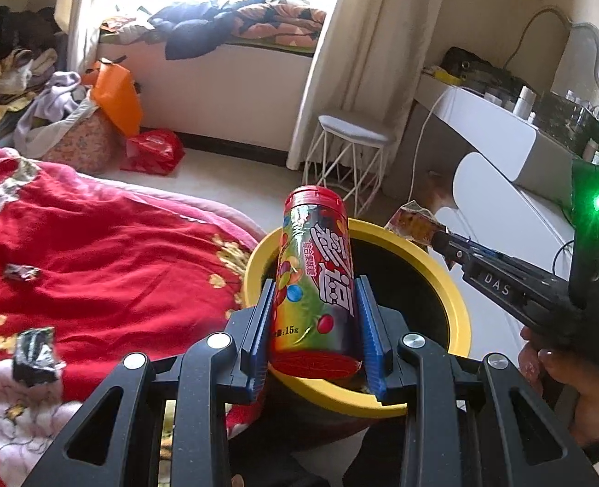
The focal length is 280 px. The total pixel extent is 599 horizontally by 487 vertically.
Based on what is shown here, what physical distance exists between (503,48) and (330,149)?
44.27 inches

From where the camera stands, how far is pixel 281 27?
3.536 feet

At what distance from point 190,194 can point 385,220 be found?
3.142ft

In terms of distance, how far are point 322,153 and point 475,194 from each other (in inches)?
28.35

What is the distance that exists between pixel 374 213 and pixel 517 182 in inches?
36.46

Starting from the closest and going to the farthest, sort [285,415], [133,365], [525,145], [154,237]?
[133,365], [285,415], [154,237], [525,145]

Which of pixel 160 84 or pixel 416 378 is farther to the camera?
pixel 160 84

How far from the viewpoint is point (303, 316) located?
0.096 m

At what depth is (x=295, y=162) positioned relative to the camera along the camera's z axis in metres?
1.281

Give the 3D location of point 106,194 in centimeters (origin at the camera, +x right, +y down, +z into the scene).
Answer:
(-28.0, -6.4, 33.5)

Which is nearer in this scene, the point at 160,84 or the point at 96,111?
the point at 96,111

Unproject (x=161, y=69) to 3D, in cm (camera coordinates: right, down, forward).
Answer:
(-78.7, -94.7, 122.3)

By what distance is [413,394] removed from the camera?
67 mm

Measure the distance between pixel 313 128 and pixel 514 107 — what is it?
34.62 inches

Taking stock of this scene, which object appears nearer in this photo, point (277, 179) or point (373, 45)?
point (373, 45)

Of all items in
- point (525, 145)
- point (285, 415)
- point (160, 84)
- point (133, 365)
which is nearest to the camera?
point (133, 365)

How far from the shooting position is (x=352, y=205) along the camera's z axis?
4.318 ft

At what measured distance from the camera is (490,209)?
56.9 centimetres

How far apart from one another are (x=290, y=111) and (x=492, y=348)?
136.9 centimetres

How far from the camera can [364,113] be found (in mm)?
1262

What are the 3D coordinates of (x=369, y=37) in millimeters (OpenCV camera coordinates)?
(308, -921, 1004)

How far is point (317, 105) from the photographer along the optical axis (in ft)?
3.747

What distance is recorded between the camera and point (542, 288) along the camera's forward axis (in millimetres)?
109
